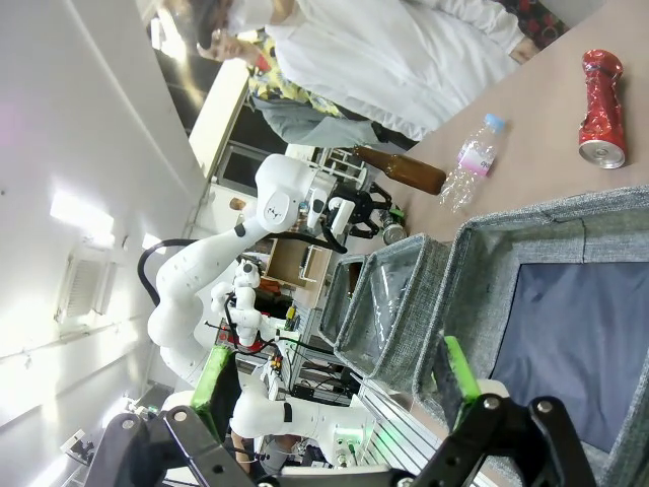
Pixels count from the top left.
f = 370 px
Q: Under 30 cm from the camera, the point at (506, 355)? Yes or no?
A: no
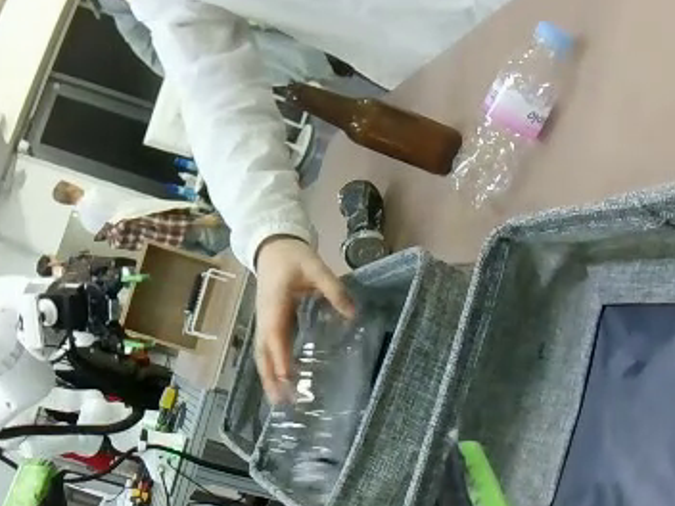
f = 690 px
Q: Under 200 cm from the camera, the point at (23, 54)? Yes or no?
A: no
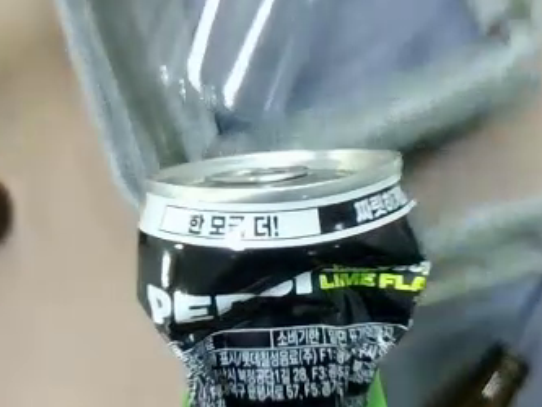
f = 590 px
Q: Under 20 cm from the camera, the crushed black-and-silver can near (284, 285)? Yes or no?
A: yes
